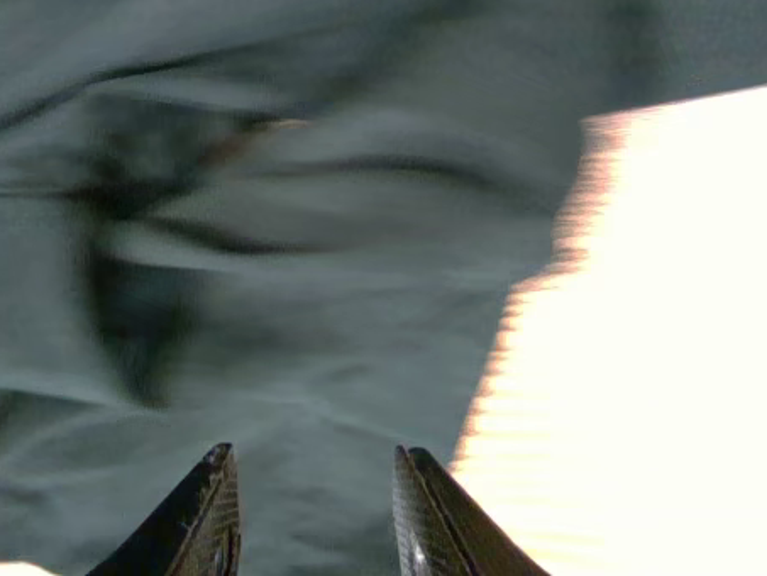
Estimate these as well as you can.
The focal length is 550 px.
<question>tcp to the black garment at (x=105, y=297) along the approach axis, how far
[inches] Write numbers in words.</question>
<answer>five inches</answer>
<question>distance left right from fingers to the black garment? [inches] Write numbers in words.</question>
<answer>left by three inches</answer>
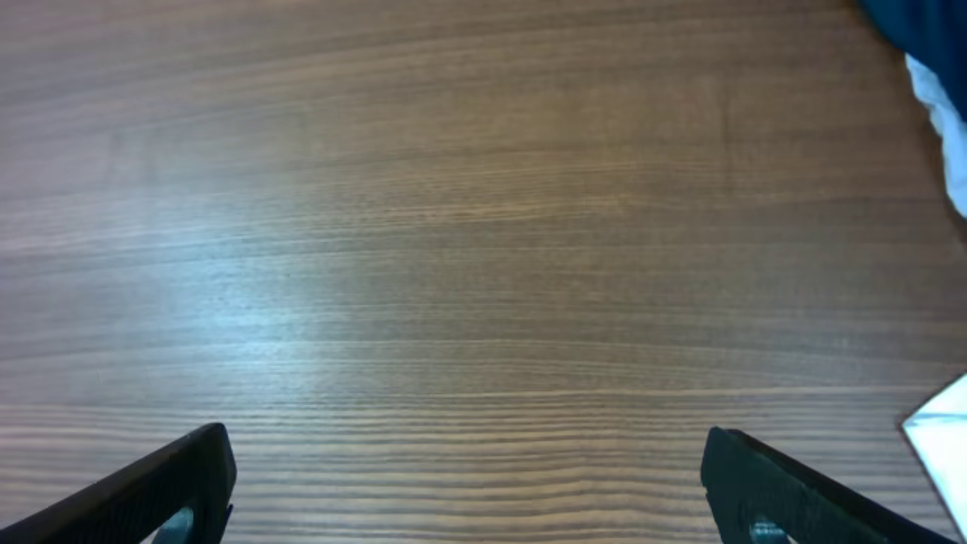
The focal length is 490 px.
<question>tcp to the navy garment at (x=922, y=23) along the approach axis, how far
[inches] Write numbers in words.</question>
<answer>eleven inches</answer>
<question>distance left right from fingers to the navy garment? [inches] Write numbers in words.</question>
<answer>right by eleven inches</answer>
